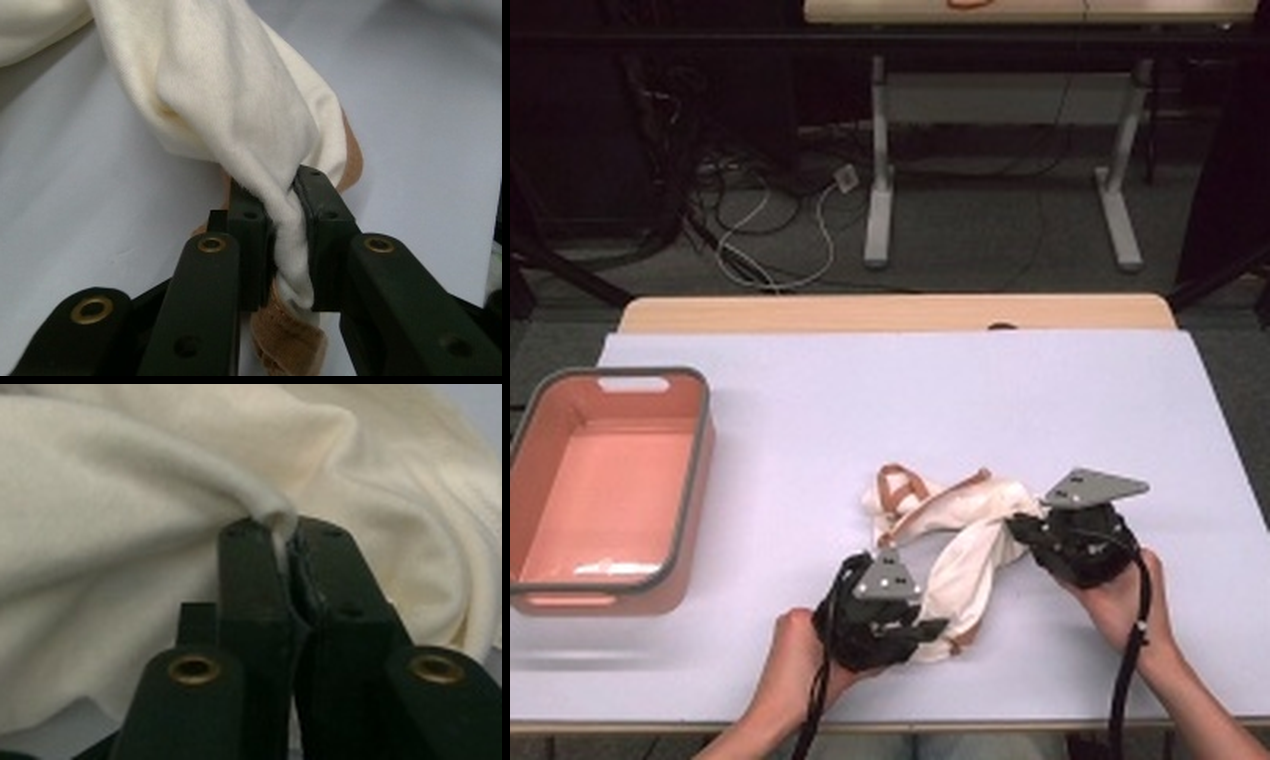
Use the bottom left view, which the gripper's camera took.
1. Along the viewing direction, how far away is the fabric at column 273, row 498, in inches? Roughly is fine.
4 inches
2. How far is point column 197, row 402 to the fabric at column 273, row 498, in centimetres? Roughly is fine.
4 centimetres
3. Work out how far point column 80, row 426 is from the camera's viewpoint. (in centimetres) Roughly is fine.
10 centimetres
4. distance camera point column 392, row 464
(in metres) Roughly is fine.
0.13 metres
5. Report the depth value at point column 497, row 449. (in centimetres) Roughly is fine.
18 centimetres
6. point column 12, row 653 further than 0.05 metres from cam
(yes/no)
Yes
